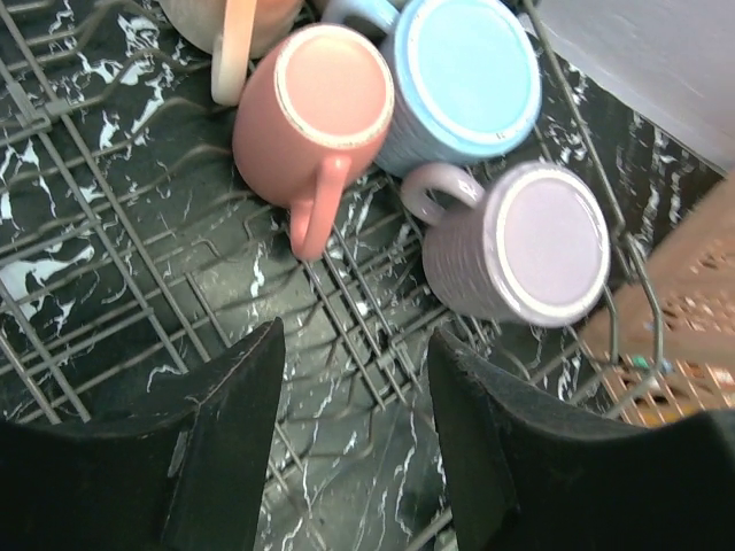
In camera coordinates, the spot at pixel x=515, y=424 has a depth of 71 millimetres.
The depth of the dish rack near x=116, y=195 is 268 millimetres.
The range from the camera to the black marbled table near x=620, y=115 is 444 millimetres.
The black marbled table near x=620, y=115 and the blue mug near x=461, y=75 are 282 millimetres apart.
